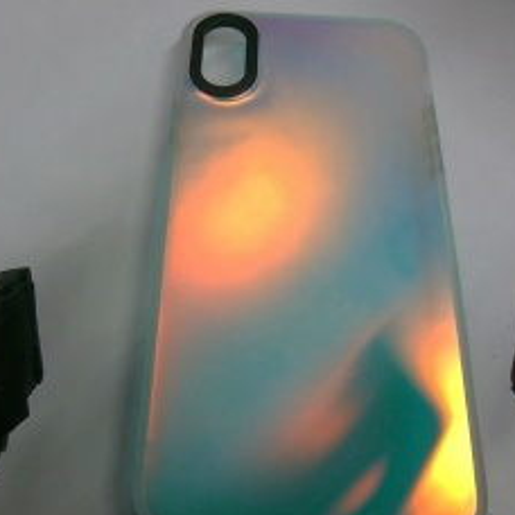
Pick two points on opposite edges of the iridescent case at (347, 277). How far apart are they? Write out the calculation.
True size ≈ 7.8 cm
Endpoints: (159, 277), (455, 277)
Size in the image = 455 - 159 = 296 px
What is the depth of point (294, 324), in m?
0.124
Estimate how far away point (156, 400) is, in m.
0.115
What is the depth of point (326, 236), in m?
0.133
